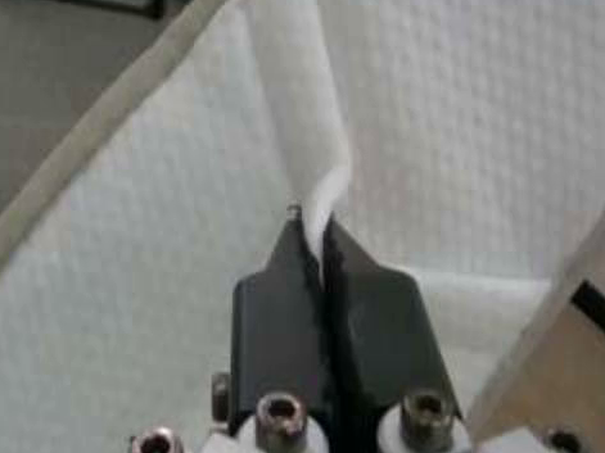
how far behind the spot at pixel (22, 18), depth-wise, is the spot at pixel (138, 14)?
~296 millimeters

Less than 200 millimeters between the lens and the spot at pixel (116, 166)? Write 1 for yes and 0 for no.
1

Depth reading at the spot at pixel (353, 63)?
~145 millimeters

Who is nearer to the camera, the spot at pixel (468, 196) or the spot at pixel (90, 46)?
The spot at pixel (468, 196)

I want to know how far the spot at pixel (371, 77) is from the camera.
~146 millimeters

